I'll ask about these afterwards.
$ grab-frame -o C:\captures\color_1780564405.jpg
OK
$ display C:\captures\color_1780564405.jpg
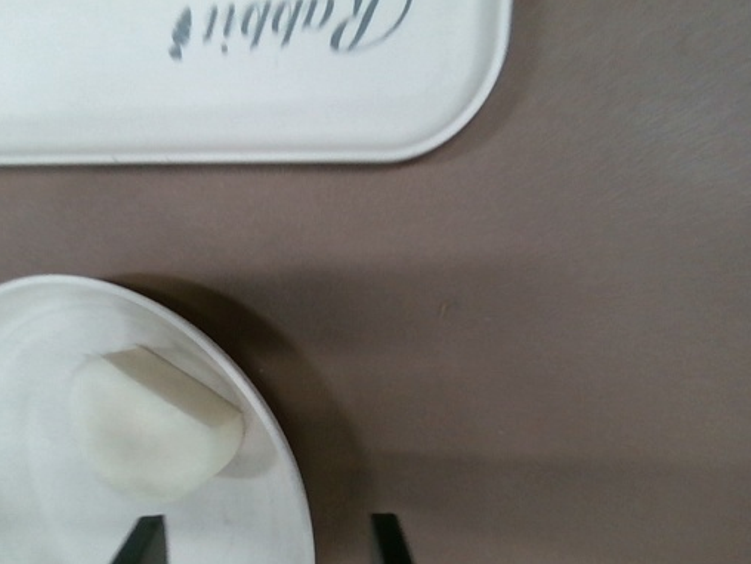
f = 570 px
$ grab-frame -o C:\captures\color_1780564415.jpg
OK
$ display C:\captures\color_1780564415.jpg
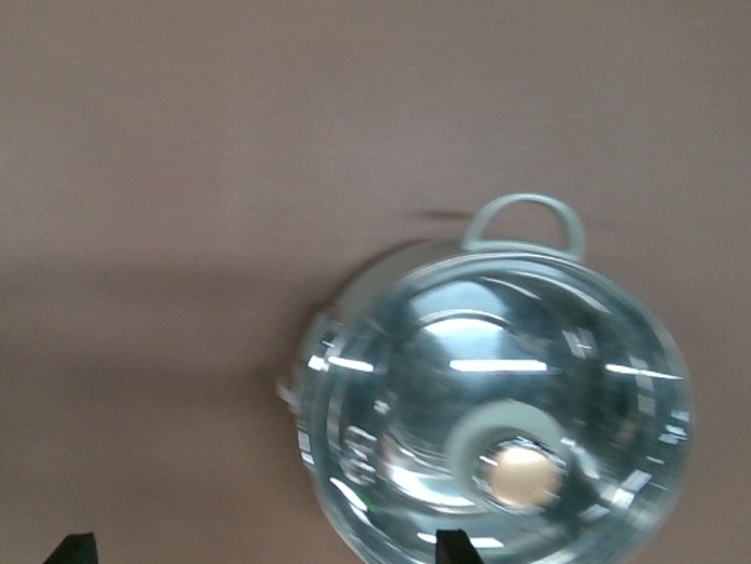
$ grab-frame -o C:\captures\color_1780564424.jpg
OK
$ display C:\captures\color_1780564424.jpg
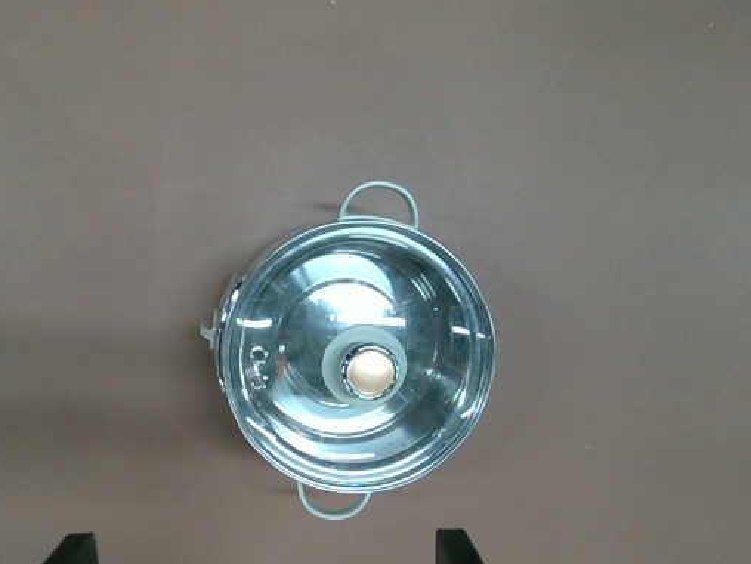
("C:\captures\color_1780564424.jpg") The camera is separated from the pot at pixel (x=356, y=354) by 17.8 inches.
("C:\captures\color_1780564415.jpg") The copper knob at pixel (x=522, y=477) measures 1.5 inches across.
